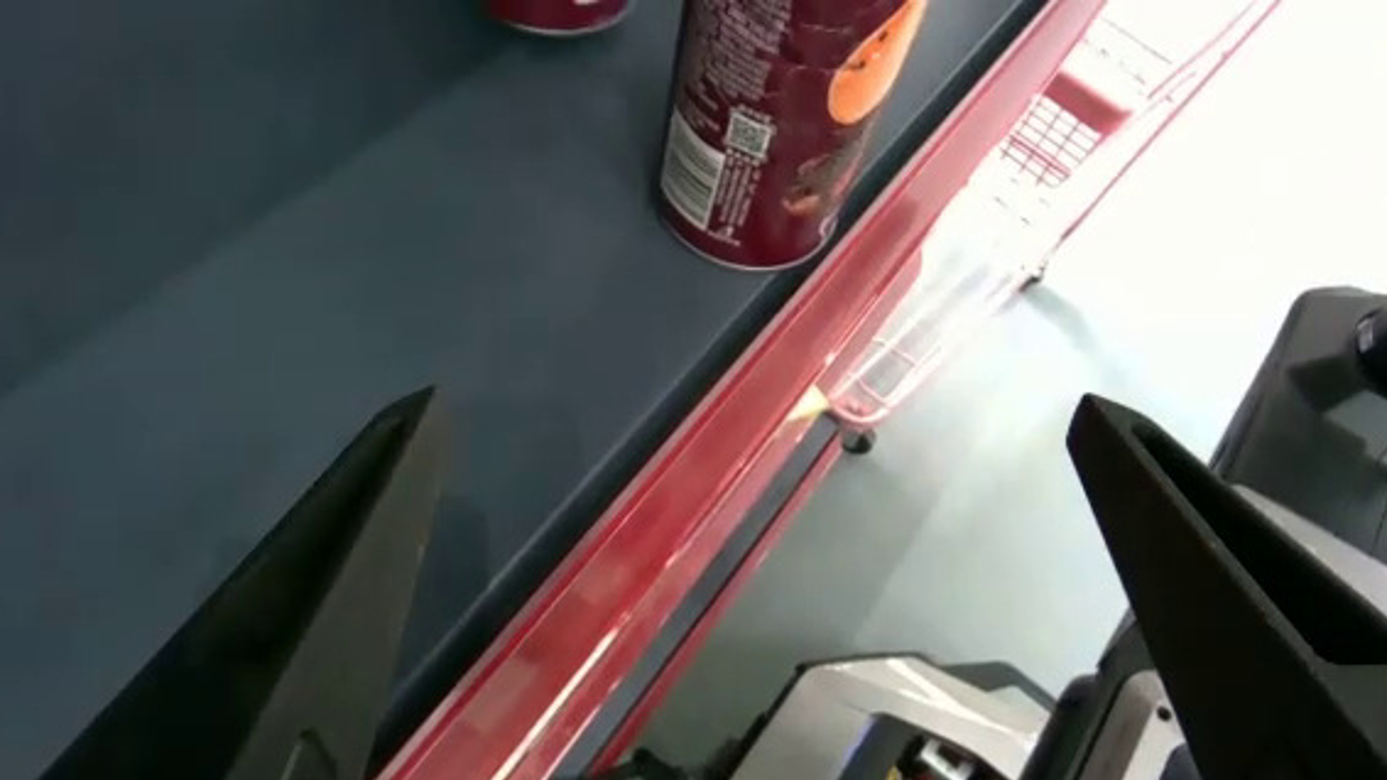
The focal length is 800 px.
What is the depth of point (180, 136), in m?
0.255
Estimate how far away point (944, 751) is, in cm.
99.0
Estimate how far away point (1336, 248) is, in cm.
178.7
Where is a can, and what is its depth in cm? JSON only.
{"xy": [790, 62], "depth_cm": 20.4}
